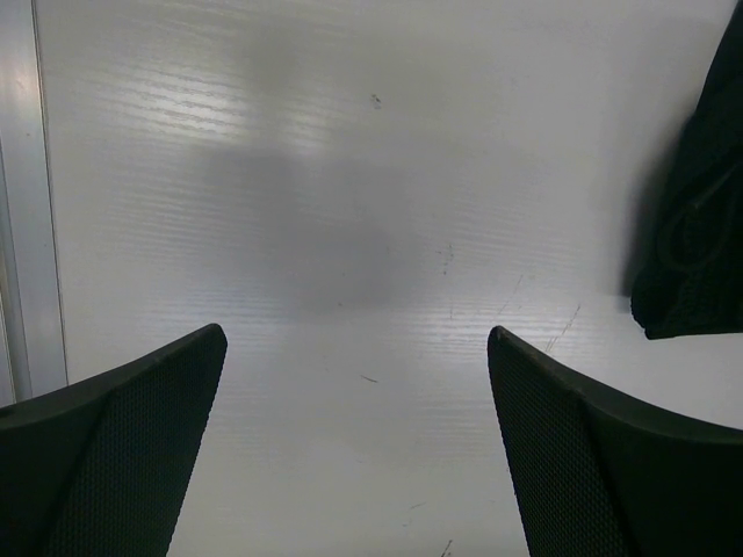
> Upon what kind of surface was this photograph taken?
A pale, glossy, scuffed surface
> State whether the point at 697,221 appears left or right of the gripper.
right
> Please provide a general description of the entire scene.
The photograph shows a pale, glossy surface marked with several dark scuffs and scratches. Two dark, textured gripper fingers extend into view from the bottom, and a dark object that resembles fabric is partly visible at the right edge. A metallic strip runs along the left edge.
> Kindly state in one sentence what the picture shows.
The picture shows two dark gripper fingers above a light, scratched surface, with a dark, fabric-like item partly visible on the right.
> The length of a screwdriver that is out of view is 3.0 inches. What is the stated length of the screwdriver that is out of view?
The stated length of the screwdriver is 3.0 inches.
